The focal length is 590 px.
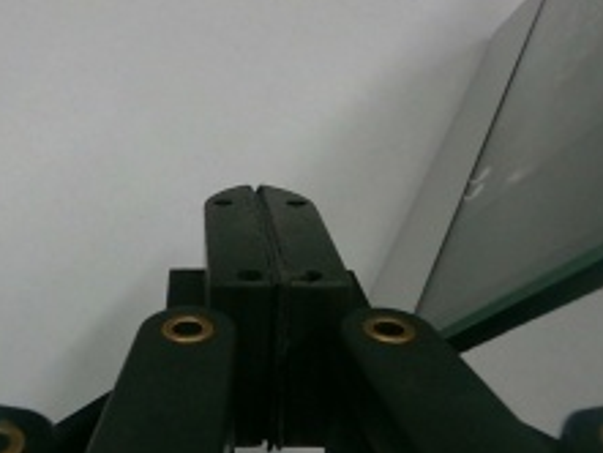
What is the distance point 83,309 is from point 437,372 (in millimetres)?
86

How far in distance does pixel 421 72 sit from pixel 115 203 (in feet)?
0.373

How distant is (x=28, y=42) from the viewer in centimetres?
17.6

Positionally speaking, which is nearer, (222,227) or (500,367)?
(222,227)

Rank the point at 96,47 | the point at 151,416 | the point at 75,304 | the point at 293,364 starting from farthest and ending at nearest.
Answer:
the point at 96,47 > the point at 75,304 > the point at 293,364 > the point at 151,416

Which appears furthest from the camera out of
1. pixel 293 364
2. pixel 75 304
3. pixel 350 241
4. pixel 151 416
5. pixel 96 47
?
pixel 96 47

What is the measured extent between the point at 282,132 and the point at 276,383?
10.4cm

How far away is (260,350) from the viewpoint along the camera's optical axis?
81 mm

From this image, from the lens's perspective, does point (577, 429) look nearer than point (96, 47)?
Yes

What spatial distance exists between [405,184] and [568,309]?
52mm

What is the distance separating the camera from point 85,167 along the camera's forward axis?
151 mm

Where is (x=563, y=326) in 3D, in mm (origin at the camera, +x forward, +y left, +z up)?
(153, -63, -25)

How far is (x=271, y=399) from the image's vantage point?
0.082 m

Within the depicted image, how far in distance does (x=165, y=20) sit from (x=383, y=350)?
0.159 metres

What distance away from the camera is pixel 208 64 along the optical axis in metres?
0.186

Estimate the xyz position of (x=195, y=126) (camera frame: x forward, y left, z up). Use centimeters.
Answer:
(16.8, 3.1, 2.8)

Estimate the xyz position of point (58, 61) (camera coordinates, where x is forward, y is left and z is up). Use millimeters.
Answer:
(173, 73, 50)

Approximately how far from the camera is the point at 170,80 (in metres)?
0.178

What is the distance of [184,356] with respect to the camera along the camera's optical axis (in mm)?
68

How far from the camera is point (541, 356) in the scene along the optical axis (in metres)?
0.146

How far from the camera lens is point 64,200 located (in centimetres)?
14.3

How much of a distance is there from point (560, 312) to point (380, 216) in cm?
5.0

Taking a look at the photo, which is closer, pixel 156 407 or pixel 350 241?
pixel 156 407
